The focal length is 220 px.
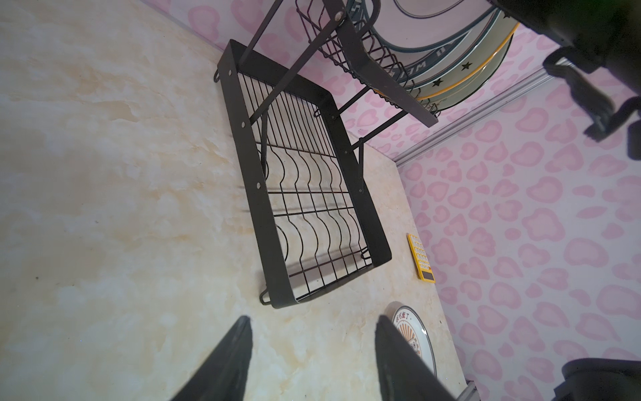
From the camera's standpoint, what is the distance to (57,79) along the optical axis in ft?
0.823

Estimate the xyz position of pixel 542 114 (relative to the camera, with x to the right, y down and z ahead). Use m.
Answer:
(0.682, -0.238, 0.661)

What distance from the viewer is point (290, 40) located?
1.611 ft

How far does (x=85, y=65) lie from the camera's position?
0.275 m

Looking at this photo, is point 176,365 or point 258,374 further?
point 258,374

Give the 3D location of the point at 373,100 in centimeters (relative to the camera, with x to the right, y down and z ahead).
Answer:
(18.2, -28.0, 67.0)

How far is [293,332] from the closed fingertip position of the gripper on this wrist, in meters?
0.270

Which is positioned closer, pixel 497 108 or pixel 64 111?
pixel 64 111

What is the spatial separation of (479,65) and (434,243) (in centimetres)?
66.8

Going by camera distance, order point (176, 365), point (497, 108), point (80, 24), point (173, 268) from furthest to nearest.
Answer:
point (497, 108) → point (80, 24) → point (173, 268) → point (176, 365)

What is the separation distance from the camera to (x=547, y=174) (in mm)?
634

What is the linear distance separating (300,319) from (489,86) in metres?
0.829

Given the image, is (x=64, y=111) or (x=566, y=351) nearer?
(x=64, y=111)

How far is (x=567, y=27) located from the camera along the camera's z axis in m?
0.125

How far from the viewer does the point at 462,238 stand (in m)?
0.756

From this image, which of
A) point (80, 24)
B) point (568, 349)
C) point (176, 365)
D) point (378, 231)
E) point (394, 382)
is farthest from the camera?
point (568, 349)

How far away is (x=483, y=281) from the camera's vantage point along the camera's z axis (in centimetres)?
69.6

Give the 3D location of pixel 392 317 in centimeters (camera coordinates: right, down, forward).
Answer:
(17.4, 23.7, 48.3)

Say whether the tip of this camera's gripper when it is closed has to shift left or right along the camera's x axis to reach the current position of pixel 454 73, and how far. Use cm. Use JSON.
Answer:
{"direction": "right", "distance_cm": 18.0}

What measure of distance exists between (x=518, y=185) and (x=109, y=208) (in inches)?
37.33

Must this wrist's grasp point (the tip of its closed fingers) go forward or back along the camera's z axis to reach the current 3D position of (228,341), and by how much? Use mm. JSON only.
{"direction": "back", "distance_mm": 17}

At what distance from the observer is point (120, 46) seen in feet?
1.031

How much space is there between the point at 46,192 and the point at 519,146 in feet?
3.353

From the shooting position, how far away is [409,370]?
0.064 metres

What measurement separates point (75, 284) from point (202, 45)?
1.346 ft

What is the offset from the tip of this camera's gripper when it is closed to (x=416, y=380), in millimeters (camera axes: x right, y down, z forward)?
(29, -5, -33)

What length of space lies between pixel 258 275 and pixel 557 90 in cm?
94.0
